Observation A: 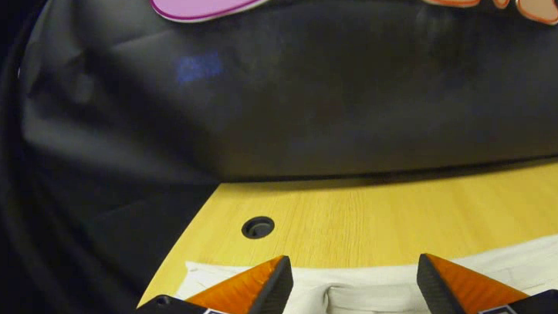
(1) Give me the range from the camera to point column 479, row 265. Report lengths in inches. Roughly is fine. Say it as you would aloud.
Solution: Six inches.
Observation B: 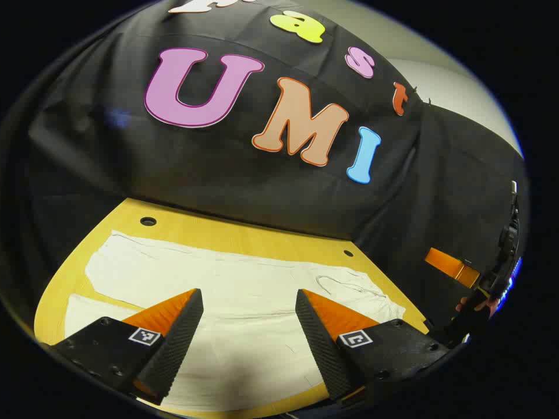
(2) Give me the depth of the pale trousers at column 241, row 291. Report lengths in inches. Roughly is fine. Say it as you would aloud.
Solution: Fourteen inches.
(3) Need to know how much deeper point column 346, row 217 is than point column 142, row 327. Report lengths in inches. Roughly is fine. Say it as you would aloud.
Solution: Thirty inches.
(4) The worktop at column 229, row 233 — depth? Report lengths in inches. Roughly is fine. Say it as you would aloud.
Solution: Twenty-three inches.
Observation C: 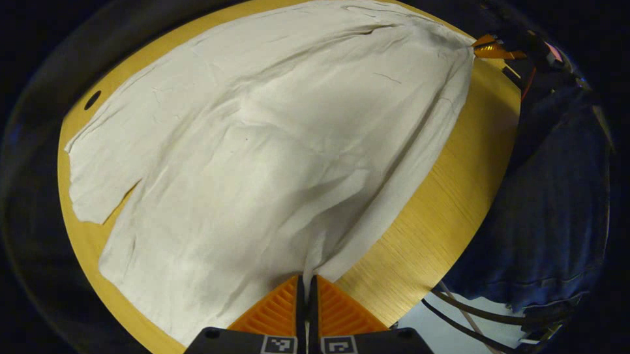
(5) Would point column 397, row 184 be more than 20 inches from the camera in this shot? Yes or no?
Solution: No.
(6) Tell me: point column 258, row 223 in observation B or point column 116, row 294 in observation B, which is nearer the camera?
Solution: Point column 116, row 294 in observation B.
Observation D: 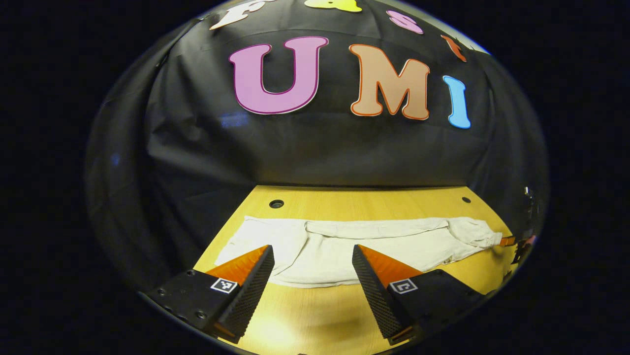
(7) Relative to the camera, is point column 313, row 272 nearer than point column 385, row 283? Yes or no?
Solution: No.
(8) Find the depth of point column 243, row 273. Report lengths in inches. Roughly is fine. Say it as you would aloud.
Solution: Three inches.
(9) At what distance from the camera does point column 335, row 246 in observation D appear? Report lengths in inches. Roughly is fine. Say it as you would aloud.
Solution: Eleven inches.
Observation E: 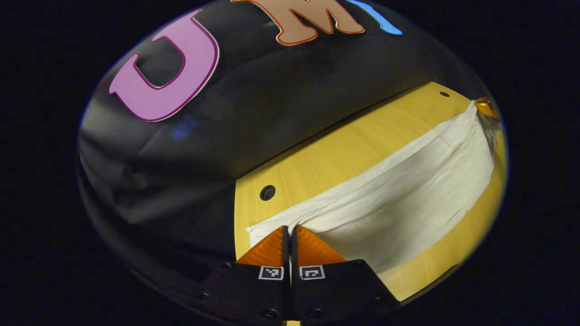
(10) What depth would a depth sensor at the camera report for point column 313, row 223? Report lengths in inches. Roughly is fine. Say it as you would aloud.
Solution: Six inches.
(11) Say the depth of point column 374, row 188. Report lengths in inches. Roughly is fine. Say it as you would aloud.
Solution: Five inches.
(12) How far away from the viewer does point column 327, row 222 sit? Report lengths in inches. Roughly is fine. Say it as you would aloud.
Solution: Six inches.
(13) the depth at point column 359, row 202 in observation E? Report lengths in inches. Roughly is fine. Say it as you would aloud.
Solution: Five inches.
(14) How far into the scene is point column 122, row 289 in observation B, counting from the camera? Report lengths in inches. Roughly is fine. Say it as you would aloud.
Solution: Nine inches.
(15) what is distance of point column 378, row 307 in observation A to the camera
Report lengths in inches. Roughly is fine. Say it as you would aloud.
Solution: Seven inches.
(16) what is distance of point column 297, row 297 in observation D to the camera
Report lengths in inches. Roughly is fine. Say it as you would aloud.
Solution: Seven inches.
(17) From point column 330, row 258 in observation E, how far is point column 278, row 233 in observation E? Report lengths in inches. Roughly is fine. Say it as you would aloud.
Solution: Two inches.
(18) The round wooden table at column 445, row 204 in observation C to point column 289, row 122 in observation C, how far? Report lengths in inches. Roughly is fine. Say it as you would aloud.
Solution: Seven inches.
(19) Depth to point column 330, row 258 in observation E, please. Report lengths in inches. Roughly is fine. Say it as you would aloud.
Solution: Three inches.
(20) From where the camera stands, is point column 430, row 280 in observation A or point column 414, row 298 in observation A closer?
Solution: Point column 430, row 280 in observation A.
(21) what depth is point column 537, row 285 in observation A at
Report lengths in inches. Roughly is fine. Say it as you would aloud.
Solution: Four inches.
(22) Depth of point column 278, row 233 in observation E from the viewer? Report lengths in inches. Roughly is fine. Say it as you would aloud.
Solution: Five inches.
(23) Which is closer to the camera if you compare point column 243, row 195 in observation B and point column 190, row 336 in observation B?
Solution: Point column 190, row 336 in observation B.
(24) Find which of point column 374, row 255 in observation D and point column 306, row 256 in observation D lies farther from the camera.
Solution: Point column 306, row 256 in observation D.
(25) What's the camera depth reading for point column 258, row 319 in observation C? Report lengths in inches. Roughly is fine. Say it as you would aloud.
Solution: Three inches.
